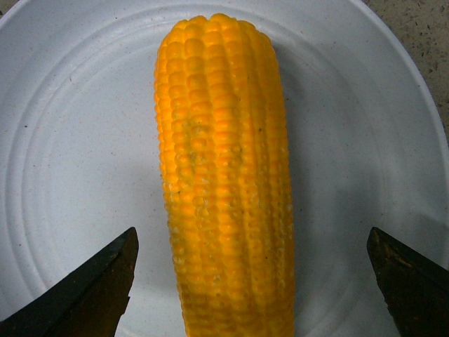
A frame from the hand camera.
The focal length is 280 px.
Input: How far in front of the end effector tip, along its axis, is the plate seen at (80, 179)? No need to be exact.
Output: 4 centimetres
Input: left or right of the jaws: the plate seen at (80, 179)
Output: left
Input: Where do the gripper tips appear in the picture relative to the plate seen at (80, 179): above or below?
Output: below
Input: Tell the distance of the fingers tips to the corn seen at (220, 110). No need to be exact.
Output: 4 centimetres
